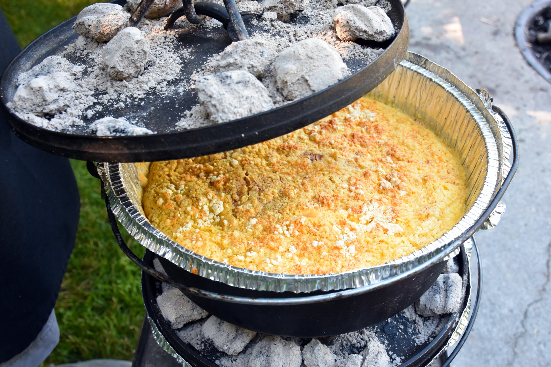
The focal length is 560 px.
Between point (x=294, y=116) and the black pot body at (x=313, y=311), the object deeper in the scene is the black pot body at (x=313, y=311).
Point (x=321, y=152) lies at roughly 19.9 inches from the camera.
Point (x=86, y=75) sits 16.0 inches from the camera.
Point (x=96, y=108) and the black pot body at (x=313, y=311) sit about 8.4 inches from each other.
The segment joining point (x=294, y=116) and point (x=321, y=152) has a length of 6.3 inches.
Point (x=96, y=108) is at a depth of 15.1 inches.
